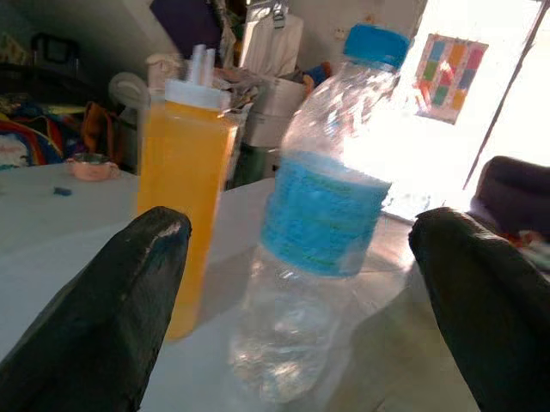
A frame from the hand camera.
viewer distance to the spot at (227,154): 0.197 metres.
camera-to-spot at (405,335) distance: 0.305 metres.
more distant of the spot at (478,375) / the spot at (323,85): The spot at (323,85).
